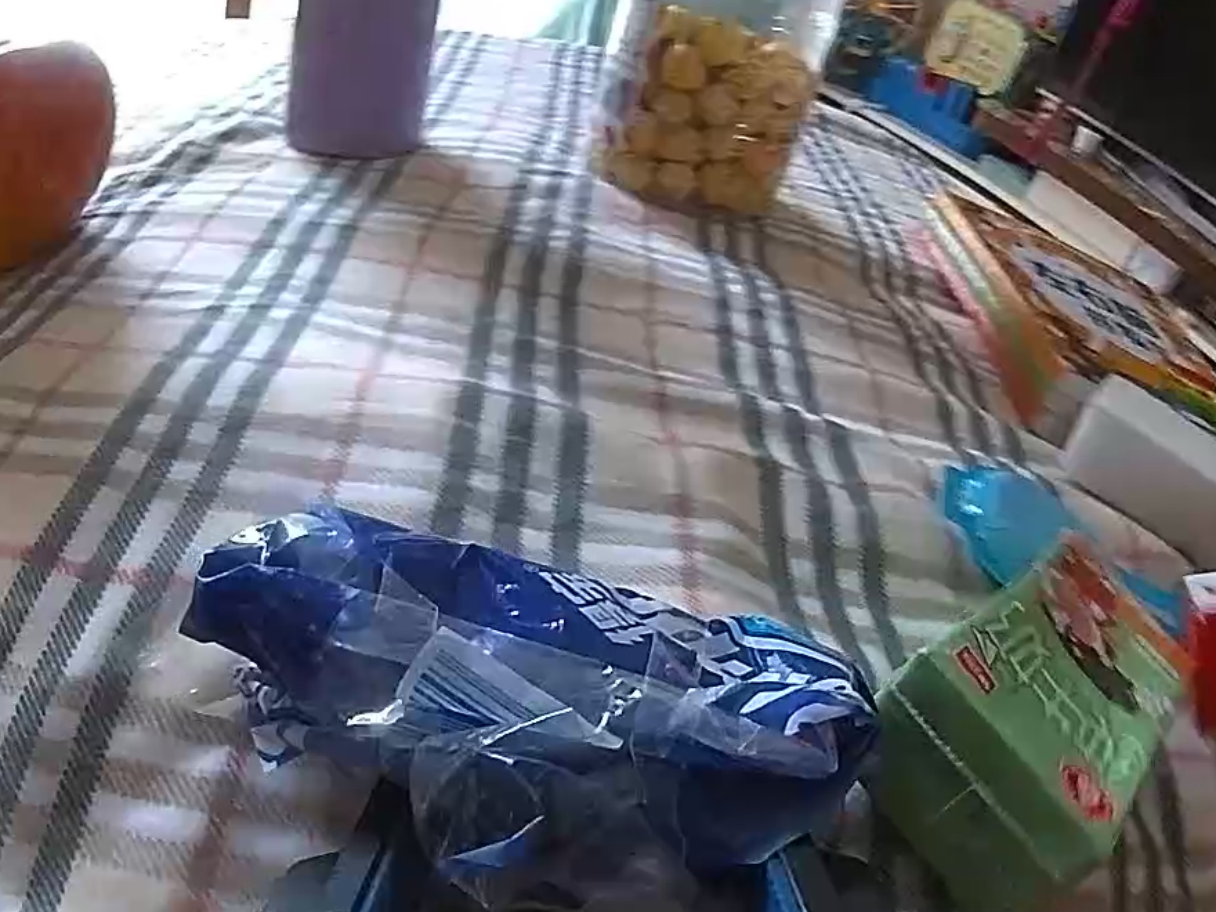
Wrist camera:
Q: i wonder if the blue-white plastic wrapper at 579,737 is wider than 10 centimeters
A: No.
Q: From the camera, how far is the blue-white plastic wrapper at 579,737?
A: 9.7 centimeters.
